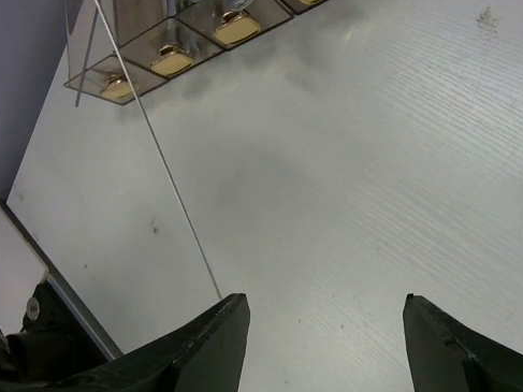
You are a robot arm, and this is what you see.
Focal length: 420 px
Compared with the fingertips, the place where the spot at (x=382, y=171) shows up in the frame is higher.
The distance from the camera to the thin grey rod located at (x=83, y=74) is 40.9cm.
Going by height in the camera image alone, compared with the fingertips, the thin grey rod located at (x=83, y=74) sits higher.
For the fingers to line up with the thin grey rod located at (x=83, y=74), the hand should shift 23.7cm to the left.
